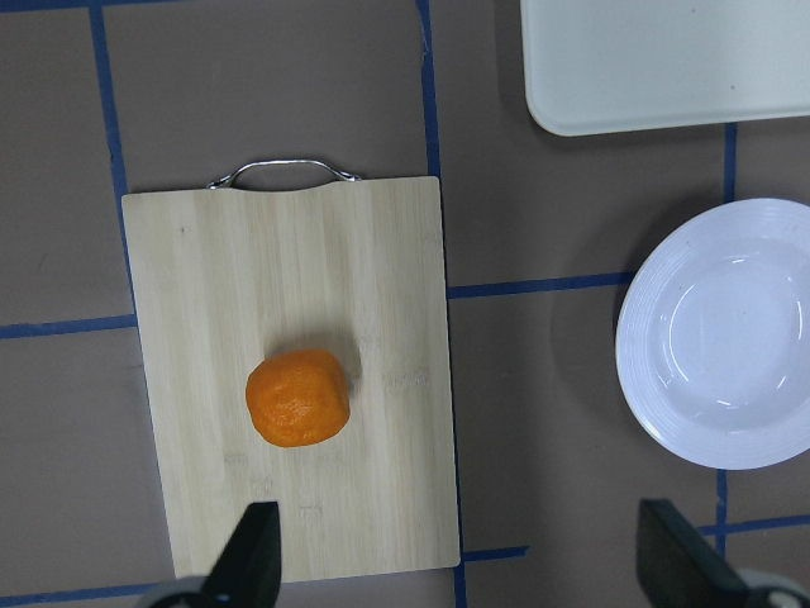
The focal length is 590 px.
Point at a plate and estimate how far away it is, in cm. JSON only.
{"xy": [713, 341], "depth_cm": 49.1}
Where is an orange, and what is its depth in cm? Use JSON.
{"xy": [296, 392], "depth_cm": 41.2}
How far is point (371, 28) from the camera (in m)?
0.44
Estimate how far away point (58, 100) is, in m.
0.44
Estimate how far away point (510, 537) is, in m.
0.52
